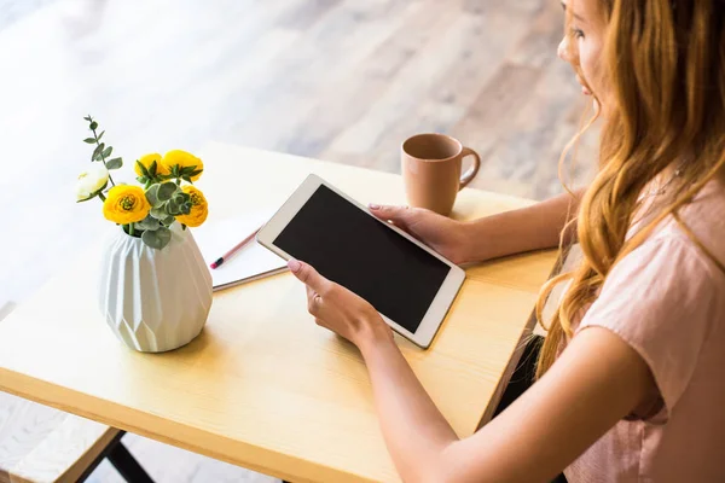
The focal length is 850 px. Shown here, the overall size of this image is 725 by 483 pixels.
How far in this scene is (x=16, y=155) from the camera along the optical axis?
267cm

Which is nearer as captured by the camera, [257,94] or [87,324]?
[87,324]

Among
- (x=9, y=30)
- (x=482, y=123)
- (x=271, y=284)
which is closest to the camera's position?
(x=271, y=284)

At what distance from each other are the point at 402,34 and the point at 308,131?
77cm

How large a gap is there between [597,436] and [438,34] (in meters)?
2.67

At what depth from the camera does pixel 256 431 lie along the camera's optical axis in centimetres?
88

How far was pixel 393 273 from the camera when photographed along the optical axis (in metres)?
1.05

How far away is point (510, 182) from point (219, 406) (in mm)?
1632

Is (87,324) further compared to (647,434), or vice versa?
(87,324)

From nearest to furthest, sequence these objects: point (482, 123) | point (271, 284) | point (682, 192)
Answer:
point (682, 192)
point (271, 284)
point (482, 123)

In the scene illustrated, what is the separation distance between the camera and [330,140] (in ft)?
8.67

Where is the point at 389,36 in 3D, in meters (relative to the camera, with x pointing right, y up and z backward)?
(0.10, 0.78, -3.23)

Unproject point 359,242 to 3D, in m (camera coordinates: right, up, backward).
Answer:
(0.00, 0.00, -1.06)

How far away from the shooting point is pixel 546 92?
9.33 feet

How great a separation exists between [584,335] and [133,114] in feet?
7.70

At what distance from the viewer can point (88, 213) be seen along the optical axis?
95.7 inches

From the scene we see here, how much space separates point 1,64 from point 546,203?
8.62 ft

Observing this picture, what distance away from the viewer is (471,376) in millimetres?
943

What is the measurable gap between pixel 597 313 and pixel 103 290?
0.54m

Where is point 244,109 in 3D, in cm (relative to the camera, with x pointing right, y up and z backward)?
(-39, 44, -283)

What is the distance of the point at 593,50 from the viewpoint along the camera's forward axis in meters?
0.82

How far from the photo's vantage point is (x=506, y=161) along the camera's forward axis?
2.50 metres
